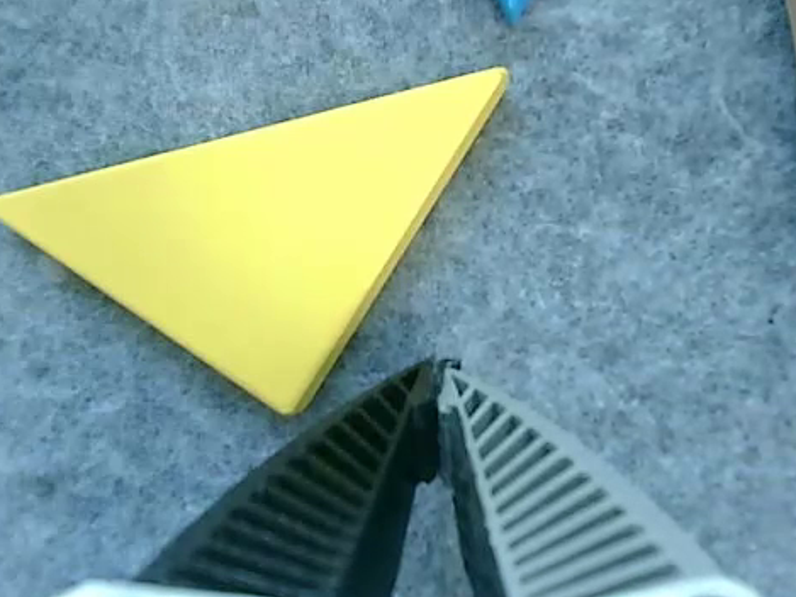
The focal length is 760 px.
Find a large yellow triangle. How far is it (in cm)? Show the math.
Location: (255, 241)
Opposite edges: (244, 132), (312, 395)
Apparent size = sqrt((312 - 244)**2 + (395 - 132)**2) = 272 px
Actual size ~ 4.5 cm
Depth = focal length * actual size / apparent size = 760 * 4.5 / 272 = 12.6 cm
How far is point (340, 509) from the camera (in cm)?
9.1
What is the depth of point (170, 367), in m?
0.134
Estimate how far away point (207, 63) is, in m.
0.136
